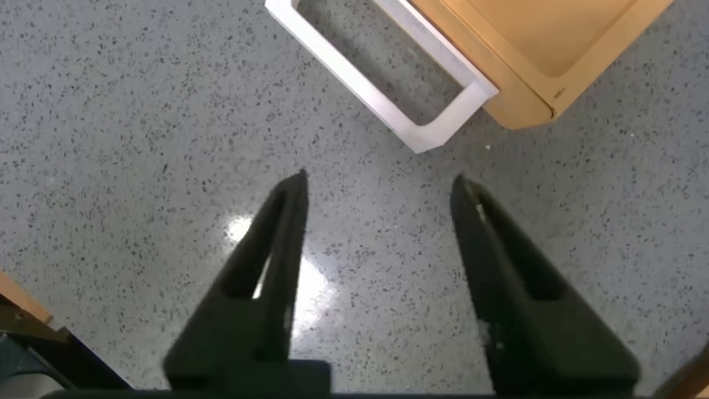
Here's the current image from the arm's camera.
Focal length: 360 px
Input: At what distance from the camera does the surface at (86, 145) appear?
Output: 27.5 cm or so.
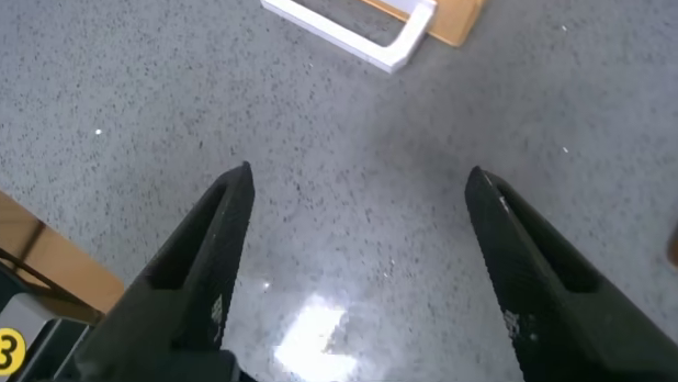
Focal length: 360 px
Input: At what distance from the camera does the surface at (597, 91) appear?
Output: 30.4 cm or so.
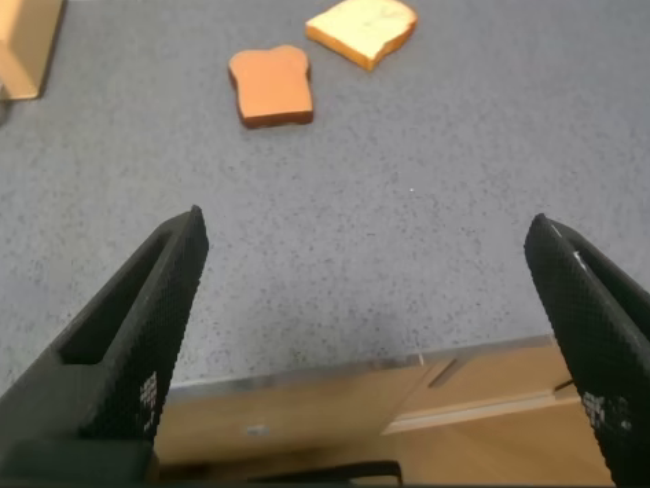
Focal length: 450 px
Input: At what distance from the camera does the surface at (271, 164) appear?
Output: 47.9 cm or so.
